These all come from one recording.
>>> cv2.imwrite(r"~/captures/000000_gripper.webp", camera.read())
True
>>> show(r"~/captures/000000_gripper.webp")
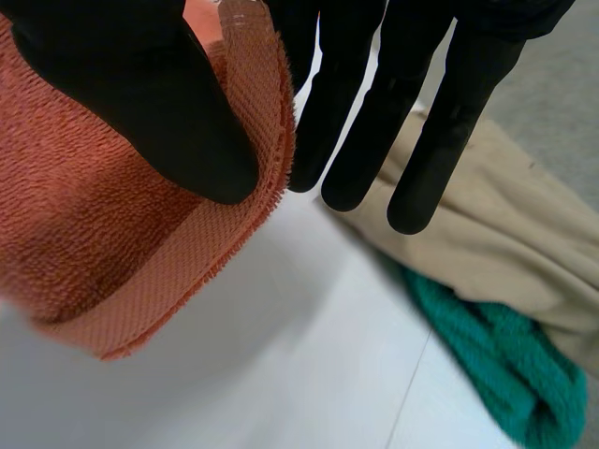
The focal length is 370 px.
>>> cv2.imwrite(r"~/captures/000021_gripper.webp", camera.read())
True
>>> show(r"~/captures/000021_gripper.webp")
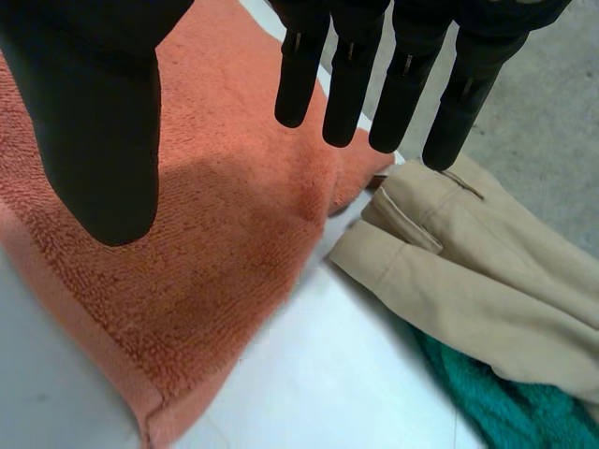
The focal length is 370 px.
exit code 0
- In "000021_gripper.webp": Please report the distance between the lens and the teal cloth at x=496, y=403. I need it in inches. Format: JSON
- {"estimate_in": 8.3}
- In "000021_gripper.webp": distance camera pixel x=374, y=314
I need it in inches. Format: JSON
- {"estimate_in": 8.9}
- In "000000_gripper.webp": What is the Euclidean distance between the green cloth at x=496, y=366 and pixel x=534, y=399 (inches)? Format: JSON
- {"estimate_in": 1.3}
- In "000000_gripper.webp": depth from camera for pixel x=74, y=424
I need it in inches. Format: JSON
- {"estimate_in": 5.5}
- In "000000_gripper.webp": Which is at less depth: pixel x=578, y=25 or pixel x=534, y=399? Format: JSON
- {"estimate": "pixel x=534, y=399"}
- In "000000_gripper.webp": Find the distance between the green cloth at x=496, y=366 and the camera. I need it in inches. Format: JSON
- {"estimate_in": 9.8}
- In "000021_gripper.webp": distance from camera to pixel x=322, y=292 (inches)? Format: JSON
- {"estimate_in": 8.1}
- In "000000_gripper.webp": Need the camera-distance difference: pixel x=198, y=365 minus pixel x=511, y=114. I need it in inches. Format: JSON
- {"estimate_in": -14.9}
